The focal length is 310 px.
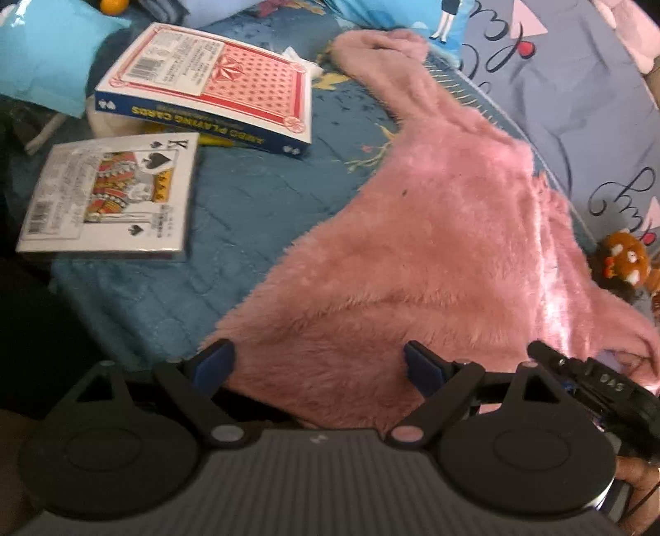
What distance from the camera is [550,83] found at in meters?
0.421

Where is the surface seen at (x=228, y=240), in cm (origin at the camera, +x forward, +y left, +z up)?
(17.8, 5.4, 1.8)

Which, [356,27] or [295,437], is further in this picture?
[356,27]

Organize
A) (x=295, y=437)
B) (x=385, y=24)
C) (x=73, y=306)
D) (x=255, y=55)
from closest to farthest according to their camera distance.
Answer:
(x=295, y=437) < (x=73, y=306) < (x=255, y=55) < (x=385, y=24)

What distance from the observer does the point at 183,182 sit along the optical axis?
0.557 ft

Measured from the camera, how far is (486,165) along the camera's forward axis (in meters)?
0.305

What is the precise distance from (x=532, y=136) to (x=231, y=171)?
663 mm

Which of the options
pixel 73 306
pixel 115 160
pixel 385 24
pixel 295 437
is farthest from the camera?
pixel 385 24

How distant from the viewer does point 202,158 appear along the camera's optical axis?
199 millimetres

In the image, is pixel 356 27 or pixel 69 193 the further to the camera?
pixel 356 27

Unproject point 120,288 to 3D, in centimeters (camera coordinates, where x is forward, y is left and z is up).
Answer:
(14.9, 11.4, -1.0)

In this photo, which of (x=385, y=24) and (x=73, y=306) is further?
(x=385, y=24)

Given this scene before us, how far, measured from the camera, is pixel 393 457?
0.171 ft

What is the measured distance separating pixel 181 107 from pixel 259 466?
208 millimetres

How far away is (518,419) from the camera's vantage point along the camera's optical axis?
0.056 meters

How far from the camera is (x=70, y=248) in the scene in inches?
5.42

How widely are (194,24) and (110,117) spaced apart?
13.9cm

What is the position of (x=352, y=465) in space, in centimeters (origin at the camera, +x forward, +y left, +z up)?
(5.1, -0.7, -3.8)

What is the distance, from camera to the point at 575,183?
0.514 meters

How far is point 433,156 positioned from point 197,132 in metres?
0.196

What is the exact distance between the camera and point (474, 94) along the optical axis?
49.9 centimetres

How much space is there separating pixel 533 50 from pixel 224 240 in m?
0.719

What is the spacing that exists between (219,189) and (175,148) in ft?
0.142
